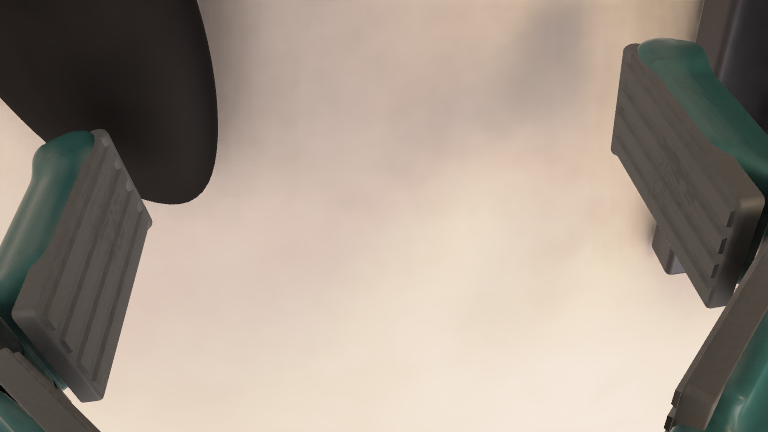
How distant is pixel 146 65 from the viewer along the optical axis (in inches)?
5.17

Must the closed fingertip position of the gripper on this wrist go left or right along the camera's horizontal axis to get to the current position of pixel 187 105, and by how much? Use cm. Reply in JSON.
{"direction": "left", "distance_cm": 3.7}

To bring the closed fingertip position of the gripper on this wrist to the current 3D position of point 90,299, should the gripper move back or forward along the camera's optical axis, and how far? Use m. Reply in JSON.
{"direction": "back", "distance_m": 0.022}

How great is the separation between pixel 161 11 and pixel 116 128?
0.097 feet

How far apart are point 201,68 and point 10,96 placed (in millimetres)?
44

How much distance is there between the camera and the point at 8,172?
0.179 metres

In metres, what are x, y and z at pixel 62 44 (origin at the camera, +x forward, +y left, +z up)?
(0.129, 0.060, 0.032)

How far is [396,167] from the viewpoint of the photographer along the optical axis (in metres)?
0.190

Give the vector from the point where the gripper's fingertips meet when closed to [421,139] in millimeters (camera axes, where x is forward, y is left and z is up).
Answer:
(49, -13, 5)

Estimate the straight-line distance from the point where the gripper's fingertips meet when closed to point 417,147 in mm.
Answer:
52

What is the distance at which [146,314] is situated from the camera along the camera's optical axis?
223 millimetres

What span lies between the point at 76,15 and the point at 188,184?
1.80 inches

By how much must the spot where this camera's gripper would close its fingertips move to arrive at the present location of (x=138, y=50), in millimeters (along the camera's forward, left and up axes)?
(-6, 44, 15)

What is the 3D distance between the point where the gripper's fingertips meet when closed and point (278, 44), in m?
0.042

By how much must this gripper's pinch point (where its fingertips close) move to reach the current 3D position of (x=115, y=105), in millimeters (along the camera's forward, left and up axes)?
(2, 51, 6)

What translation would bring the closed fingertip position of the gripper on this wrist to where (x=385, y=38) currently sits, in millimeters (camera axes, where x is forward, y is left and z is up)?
(27, -3, 26)

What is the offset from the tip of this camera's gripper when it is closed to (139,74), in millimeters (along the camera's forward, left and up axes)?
(-3, 45, 12)

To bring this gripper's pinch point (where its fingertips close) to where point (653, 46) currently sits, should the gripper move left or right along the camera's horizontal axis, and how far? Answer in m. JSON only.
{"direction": "right", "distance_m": 0.050}

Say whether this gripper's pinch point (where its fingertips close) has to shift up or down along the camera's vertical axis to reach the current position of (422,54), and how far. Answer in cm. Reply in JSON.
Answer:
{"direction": "up", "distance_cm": 2.3}

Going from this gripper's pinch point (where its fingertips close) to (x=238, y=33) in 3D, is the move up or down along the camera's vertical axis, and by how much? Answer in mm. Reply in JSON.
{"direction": "up", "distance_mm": 26}
